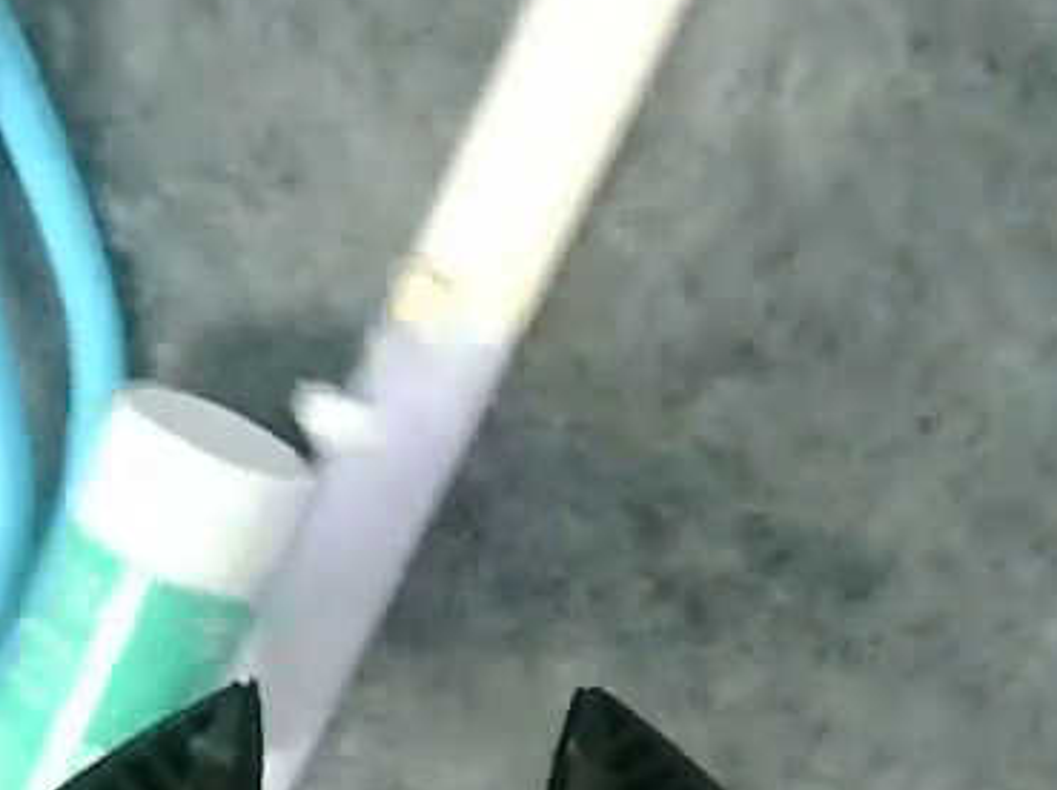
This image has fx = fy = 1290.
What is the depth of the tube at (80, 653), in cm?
13.2
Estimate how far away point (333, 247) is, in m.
0.13
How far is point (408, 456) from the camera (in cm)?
13.3
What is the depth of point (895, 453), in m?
0.13
